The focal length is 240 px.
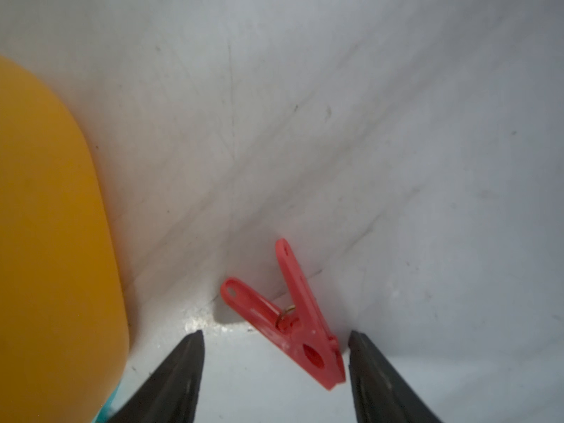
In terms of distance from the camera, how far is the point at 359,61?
0.073 metres

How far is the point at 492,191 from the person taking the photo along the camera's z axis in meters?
0.076

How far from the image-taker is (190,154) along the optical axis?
8.7 centimetres

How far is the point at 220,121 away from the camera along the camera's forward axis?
0.083 metres

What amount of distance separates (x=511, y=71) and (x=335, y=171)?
5.5 cm

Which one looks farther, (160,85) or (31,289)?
(160,85)

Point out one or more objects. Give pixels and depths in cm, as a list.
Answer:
- red peg [298, 326]: 9.1 cm

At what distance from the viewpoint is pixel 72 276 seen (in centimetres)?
7.5

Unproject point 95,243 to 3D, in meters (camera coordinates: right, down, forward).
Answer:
(-0.068, 0.011, 0.086)

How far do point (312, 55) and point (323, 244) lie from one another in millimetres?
59

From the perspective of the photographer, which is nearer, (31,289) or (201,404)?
(31,289)

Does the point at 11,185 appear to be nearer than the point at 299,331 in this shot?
Yes

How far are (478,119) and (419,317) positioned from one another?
65 mm

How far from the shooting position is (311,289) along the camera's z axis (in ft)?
0.300

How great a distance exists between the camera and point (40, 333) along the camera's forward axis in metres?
0.064

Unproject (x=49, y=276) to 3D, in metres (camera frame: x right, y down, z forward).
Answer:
(-0.067, 0.018, 0.067)

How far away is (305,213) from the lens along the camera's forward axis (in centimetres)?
8.6

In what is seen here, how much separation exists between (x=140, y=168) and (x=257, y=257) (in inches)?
2.18
